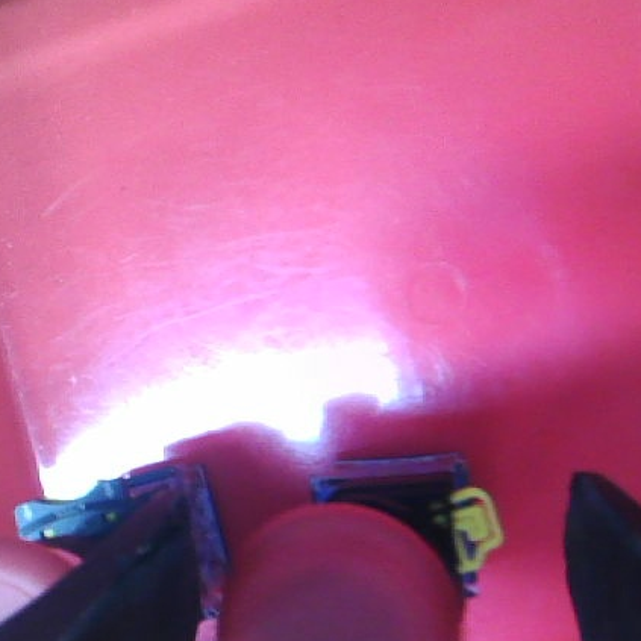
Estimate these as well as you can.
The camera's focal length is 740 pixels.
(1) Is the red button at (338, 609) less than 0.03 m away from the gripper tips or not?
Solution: Yes
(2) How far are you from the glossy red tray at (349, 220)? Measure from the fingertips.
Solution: The gap is 3.8 in.
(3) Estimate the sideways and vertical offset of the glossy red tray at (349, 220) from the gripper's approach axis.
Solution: The gripper should go 0.4 in left and 1.3 in up.
